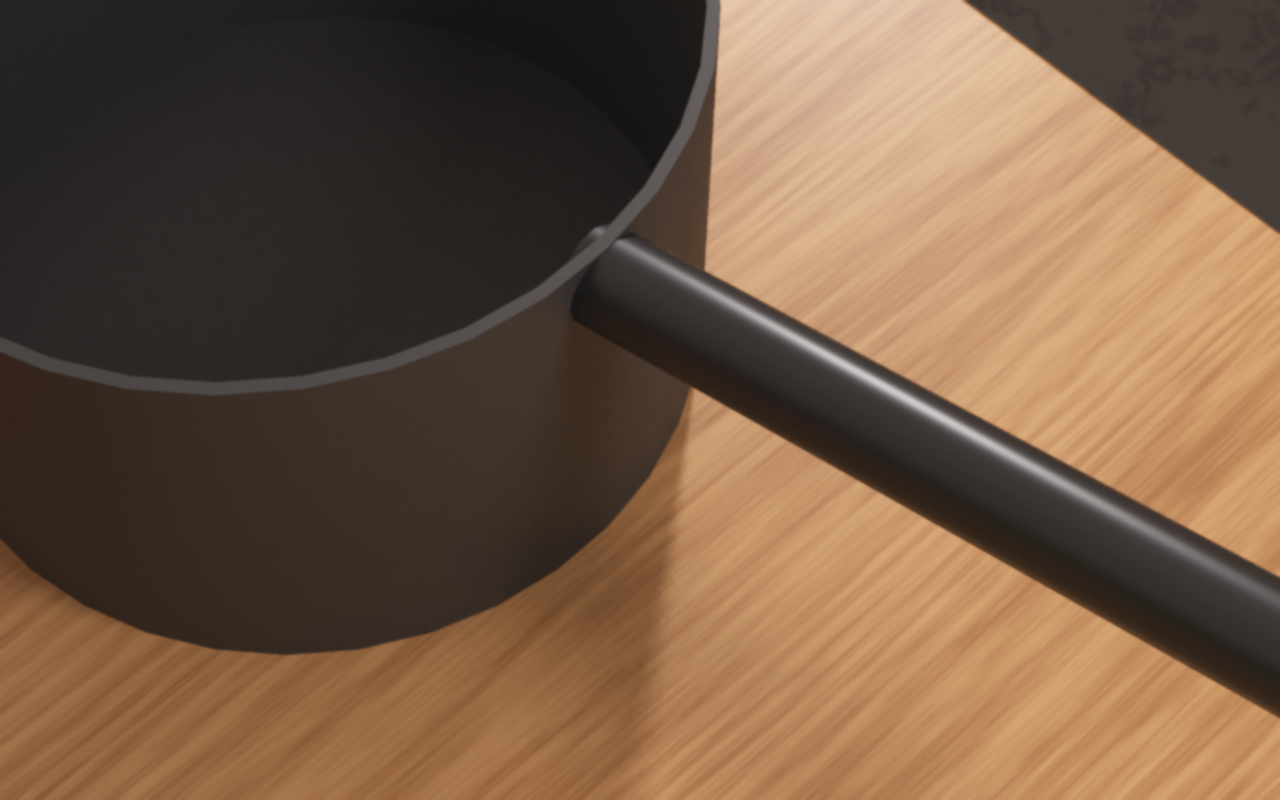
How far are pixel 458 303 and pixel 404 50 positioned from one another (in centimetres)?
8.4

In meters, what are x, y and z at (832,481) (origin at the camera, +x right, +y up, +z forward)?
(0.046, -0.020, 0.651)

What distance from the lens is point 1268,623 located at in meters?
0.467

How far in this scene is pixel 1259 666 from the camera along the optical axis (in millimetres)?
467

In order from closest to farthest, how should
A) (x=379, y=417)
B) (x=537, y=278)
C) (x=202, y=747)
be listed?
1. (x=379, y=417)
2. (x=202, y=747)
3. (x=537, y=278)

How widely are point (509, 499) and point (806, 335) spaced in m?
0.100

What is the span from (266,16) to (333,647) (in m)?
0.190

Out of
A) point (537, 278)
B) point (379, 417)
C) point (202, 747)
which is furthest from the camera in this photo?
point (537, 278)

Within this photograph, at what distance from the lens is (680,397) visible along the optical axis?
2.135 feet

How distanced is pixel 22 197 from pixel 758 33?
0.199 metres

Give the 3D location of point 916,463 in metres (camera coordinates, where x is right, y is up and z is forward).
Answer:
(0.052, -0.012, 0.504)

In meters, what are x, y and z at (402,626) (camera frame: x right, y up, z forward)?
(-0.055, -0.052, 0.623)

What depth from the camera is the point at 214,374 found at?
0.665m

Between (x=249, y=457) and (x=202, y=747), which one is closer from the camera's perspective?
(x=249, y=457)

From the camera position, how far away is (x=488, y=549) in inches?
23.98

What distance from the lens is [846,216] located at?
27.33 inches

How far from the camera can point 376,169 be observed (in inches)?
27.52

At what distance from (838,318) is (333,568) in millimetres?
155

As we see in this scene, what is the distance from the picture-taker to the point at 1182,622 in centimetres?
47.5

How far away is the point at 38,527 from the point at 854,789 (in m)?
0.193

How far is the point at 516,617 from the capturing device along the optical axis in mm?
632

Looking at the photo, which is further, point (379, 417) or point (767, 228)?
point (767, 228)
